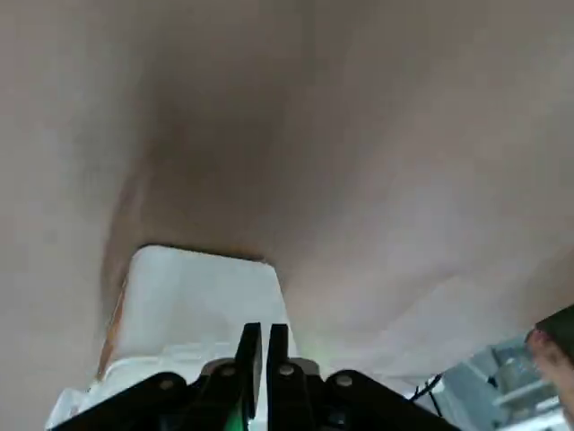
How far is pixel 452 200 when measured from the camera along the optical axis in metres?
0.321

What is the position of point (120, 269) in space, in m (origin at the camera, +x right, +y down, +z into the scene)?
(-0.149, 0.047, 0.307)

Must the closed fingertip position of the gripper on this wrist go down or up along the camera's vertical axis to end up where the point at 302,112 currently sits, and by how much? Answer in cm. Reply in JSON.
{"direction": "up", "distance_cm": 12.2}

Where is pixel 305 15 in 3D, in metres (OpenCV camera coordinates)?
(0.009, -0.105, 0.180)

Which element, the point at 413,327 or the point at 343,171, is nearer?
the point at 343,171

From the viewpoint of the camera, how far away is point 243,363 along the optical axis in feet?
0.381

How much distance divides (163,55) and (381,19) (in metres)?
0.119

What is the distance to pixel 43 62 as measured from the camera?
0.174m

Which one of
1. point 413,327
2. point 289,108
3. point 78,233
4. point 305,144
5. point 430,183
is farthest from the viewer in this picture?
point 413,327

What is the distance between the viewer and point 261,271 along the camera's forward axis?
0.324 m

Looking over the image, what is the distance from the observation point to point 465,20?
0.197 meters

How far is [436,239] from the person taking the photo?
0.364 m

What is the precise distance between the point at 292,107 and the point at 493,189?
216mm

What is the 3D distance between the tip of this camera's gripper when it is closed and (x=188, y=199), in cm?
14.1

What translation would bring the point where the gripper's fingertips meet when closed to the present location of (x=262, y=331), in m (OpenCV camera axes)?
(-0.012, 0.038, 0.123)

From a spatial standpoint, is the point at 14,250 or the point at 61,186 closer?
the point at 61,186

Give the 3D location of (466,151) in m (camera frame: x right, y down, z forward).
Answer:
(0.143, -0.053, 0.276)

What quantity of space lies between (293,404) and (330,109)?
0.182 metres

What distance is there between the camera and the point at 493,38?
0.682 feet

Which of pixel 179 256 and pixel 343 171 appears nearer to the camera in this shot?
pixel 343 171

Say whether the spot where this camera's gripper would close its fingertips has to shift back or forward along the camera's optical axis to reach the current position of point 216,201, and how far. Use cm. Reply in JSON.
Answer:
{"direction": "forward", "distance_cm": 11.2}

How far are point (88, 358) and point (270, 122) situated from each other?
38.3 cm

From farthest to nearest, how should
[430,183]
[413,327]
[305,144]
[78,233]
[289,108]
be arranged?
[413,327] → [430,183] → [78,233] → [305,144] → [289,108]

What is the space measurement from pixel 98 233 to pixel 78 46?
14.5cm

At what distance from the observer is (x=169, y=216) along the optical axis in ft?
0.885

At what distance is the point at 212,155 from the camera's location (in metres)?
0.235
